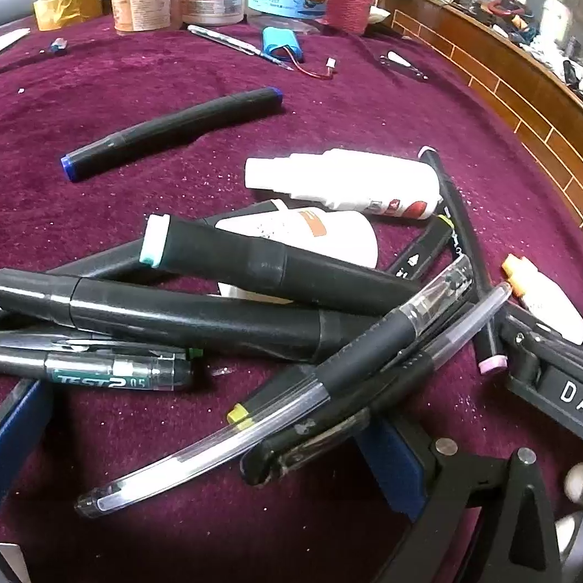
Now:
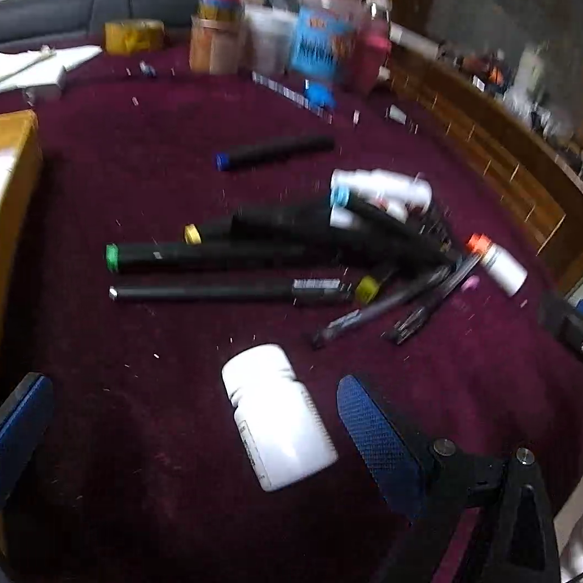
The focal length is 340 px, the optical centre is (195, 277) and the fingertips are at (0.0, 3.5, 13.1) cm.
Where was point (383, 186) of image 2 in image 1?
[341, 182]
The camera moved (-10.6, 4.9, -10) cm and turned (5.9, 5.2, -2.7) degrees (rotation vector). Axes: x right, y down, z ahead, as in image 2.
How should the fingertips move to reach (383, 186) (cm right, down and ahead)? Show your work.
Same point in image 1: (341, 182)
Lens distortion: too large to triangulate
Depth ≈ 25.2 cm
Right of the camera ≈ 16.2 cm
Down from the camera ≈ -7.8 cm
From the fingertips = (right, down, depth) - fingertips = (16.2, -7.8, 25.2) - (0.0, 3.5, 13.1) = (16.2, -11.3, 12.1) cm
Between the fingers? no
